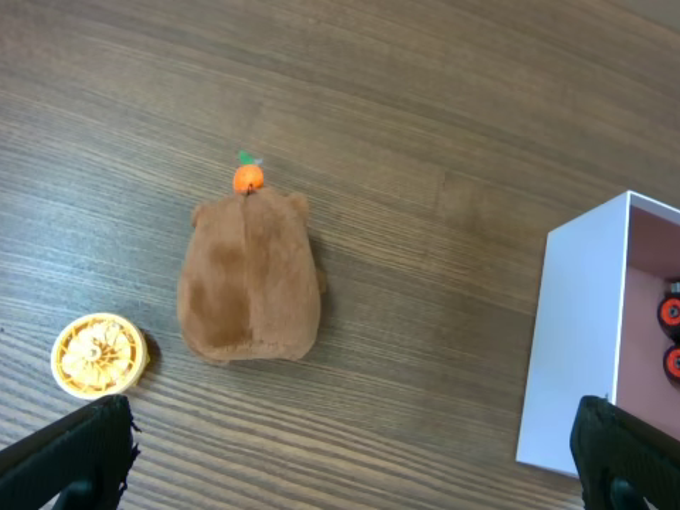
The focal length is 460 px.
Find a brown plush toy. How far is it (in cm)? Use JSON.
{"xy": [248, 284], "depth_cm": 25.1}
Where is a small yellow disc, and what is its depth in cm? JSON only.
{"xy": [101, 359], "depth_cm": 27.1}
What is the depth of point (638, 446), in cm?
7.4
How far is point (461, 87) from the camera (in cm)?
42.4
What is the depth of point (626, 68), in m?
0.482
